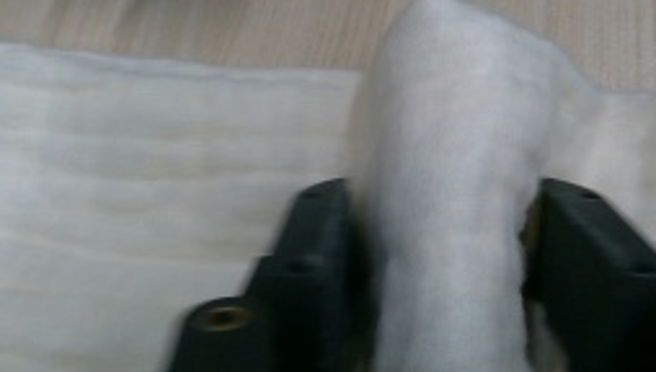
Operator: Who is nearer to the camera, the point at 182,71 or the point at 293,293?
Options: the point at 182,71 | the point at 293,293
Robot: the point at 293,293
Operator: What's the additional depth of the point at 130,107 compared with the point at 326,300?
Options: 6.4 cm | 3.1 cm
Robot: 6.4 cm
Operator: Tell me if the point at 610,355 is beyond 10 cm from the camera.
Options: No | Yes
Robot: No
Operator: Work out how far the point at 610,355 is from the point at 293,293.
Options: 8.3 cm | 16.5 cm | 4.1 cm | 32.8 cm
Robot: 4.1 cm
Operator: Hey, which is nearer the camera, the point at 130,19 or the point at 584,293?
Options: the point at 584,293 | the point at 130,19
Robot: the point at 584,293
